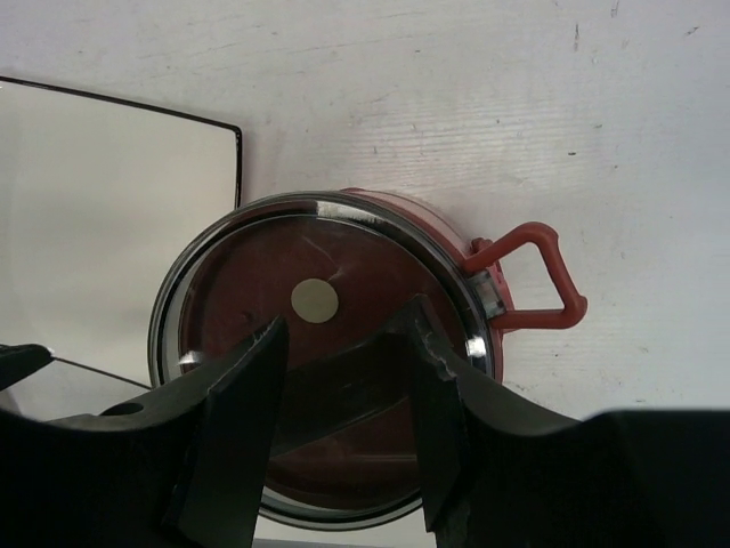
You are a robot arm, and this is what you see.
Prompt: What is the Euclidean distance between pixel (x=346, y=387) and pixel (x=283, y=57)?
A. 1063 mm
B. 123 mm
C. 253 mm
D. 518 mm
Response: C

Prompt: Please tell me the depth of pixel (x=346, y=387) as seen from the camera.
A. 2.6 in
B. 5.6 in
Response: B

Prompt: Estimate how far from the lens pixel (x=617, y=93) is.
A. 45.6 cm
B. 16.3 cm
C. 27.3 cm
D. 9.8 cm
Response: C

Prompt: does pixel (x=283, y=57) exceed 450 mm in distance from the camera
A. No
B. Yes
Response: A

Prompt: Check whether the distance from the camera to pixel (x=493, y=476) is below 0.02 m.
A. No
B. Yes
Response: A

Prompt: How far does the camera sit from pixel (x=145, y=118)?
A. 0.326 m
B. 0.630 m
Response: A

